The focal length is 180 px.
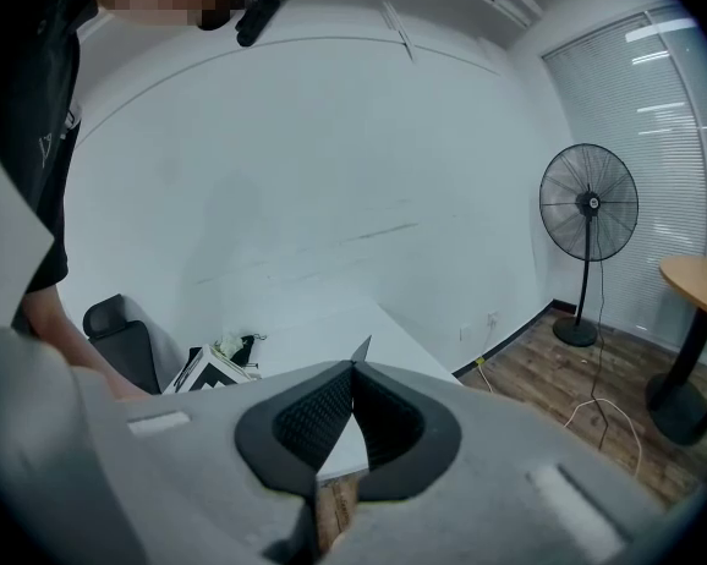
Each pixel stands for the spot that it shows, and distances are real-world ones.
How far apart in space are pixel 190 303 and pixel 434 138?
4.570 ft

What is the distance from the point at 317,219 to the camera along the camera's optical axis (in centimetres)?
70.7

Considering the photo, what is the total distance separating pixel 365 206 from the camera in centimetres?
73.8

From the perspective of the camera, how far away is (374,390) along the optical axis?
0.08m

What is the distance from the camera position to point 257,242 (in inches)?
26.50

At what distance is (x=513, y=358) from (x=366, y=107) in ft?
6.10

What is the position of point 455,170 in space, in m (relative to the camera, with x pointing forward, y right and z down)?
(0.795, 0.536, -0.580)

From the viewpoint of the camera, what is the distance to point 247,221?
64.7 centimetres

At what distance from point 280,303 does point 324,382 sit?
731 mm

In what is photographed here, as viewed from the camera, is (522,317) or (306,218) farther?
(522,317)

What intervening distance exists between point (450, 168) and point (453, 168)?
0.02 metres

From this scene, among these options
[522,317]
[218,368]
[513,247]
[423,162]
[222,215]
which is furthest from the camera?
[522,317]

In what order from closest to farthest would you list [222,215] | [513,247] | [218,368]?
1. [218,368]
2. [222,215]
3. [513,247]

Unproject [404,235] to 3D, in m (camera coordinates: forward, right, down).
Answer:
(0.806, 0.231, -0.213)

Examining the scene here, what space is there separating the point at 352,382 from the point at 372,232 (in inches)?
28.75

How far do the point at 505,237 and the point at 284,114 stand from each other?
1400 mm

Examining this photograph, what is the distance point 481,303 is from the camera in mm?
1023

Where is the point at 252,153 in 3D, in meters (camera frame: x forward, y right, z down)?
(0.586, -0.406, -0.509)

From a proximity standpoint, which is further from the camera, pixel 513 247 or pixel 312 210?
pixel 513 247

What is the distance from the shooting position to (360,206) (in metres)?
0.73

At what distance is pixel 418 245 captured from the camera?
834 millimetres

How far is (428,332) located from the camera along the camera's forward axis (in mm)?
960

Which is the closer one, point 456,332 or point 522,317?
point 456,332
